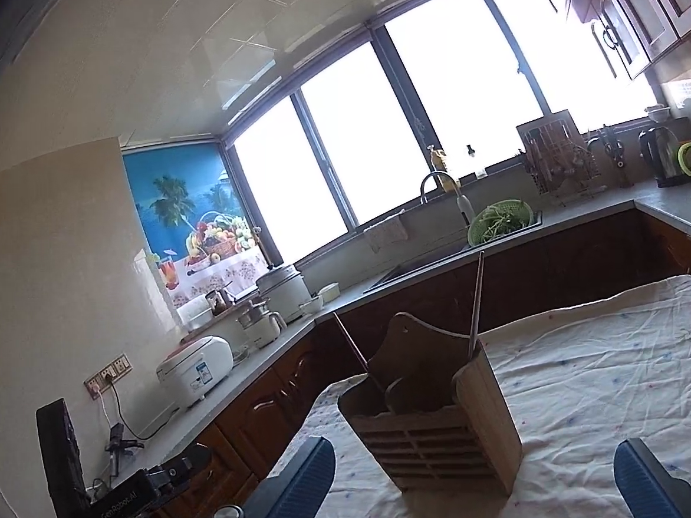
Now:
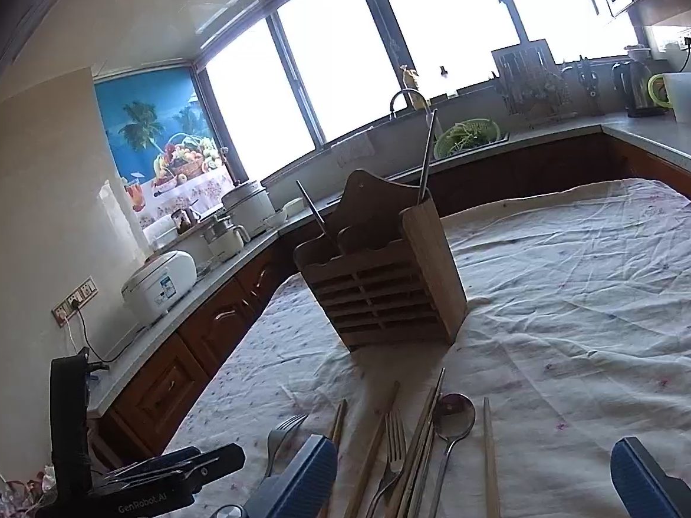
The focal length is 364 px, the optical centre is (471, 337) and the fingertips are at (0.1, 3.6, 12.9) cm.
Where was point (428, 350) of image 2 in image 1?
[485, 501]
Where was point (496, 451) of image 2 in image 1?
out of view
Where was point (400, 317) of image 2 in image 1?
[455, 472]
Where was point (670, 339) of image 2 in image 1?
out of view
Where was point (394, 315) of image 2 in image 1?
[448, 469]
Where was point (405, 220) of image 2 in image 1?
[458, 385]
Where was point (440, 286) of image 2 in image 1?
[496, 442]
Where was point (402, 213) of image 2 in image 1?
[455, 377]
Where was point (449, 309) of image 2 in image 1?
[505, 462]
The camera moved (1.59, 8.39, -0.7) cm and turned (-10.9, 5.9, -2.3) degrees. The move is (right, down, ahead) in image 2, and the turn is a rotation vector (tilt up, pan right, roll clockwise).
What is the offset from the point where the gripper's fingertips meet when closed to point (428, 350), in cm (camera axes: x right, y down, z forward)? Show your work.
Same point in image 1: (485, 501)
Lens distortion: too large to triangulate
Depth ≈ 36.4 cm
Right of the camera = (x - centre x) × depth / focal length = (428 - 471) × 36.4 / 364 = -4.3 cm
Down from the camera = (y - centre y) × depth / focal length = (350 - 337) × 36.4 / 364 = 1.3 cm
Offset = (right, down, depth) - fingertips = (-4.3, 1.3, 36.4) - (0.1, 3.6, 12.9) = (-4.4, -2.3, 23.5) cm
Between the fingers? no
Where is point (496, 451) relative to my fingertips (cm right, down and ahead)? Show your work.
Same point in image 1: out of view, so can't triangulate
Depth ≈ 24.2 cm
Right of the camera ≈ 1.7 cm
Down from the camera ≈ 7.8 cm
Offset = (right, down, depth) - fingertips = (1.7, 7.8, 24.2) - (0.1, 3.6, 12.9) = (1.6, 4.2, 11.3) cm
Between the fingers? no
